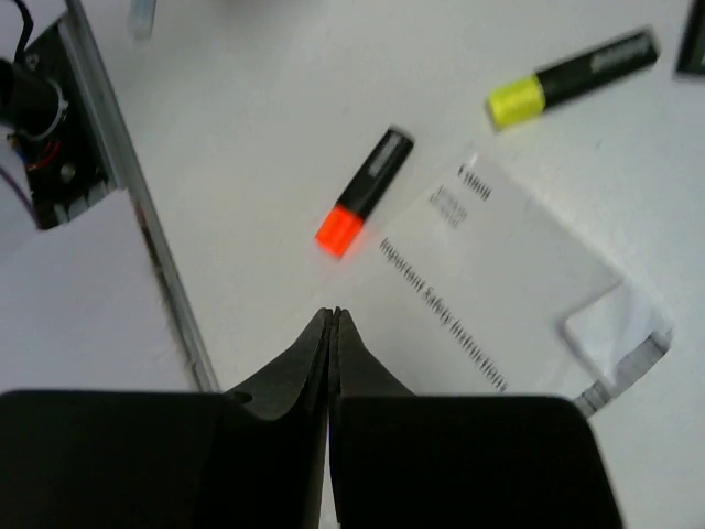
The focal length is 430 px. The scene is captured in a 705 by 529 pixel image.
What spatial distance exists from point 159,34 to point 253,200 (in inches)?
8.59

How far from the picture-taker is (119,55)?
1.479ft

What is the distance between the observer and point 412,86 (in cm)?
33.5

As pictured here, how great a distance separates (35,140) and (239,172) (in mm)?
247

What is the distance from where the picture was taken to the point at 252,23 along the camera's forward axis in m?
0.39

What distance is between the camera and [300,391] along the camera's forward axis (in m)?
0.08

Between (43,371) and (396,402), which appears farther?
(43,371)

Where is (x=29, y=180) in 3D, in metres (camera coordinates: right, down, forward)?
(-0.353, -0.099, 0.465)

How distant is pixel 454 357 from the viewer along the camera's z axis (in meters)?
0.29

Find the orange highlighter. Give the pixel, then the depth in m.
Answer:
(362, 190), 0.325 m

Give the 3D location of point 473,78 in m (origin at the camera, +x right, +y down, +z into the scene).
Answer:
(0.089, -0.143, 0.319)

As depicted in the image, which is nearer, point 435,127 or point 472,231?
point 472,231

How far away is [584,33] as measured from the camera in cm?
29.6

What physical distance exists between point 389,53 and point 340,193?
11.9 centimetres

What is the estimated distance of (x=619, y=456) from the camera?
265mm

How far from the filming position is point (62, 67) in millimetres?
470

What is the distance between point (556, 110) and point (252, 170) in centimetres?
24.4

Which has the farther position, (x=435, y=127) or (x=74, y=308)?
(x=74, y=308)
